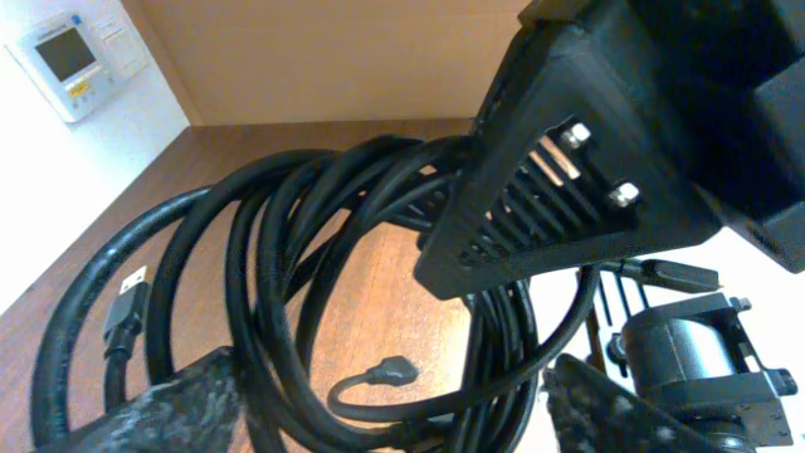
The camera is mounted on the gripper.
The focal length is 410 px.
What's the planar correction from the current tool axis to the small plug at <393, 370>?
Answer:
Left 10 millimetres, down 244 millimetres.
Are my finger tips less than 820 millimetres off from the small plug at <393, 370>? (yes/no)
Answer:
Yes.
